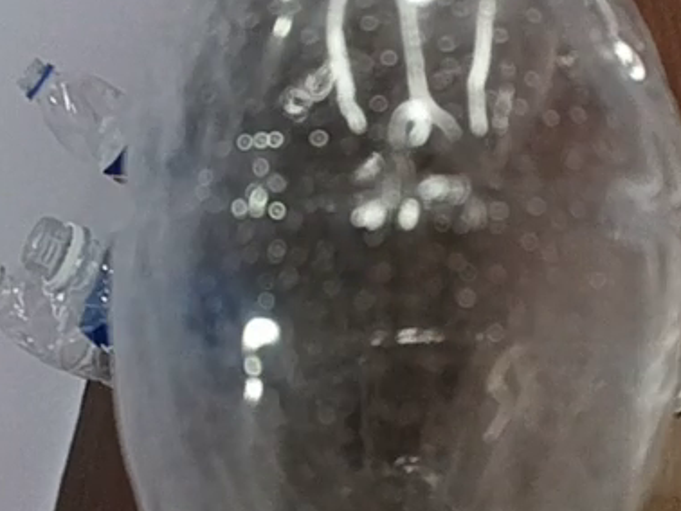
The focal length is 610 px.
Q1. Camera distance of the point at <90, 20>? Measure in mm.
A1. 700 mm.

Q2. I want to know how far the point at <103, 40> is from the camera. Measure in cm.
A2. 71.3 cm.

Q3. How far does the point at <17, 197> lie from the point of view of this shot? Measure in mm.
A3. 601 mm.

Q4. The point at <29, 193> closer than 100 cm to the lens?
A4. Yes.

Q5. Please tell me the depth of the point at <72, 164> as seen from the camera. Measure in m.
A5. 0.660 m.

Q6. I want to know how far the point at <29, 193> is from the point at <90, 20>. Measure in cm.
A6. 24.9 cm.

